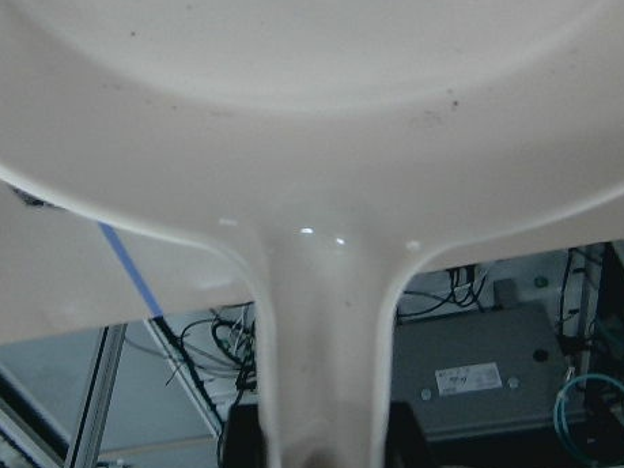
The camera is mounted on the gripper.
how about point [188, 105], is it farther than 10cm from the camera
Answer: yes
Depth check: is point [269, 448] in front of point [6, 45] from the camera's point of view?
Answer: yes
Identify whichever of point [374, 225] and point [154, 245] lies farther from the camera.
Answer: Probably point [154, 245].
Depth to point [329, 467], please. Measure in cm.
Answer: Roughly 14.1cm.
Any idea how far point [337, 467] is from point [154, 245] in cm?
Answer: About 43.2cm.
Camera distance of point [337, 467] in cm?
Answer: Depth: 14.1cm.
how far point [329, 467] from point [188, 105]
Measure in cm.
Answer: Close to 10.7cm.
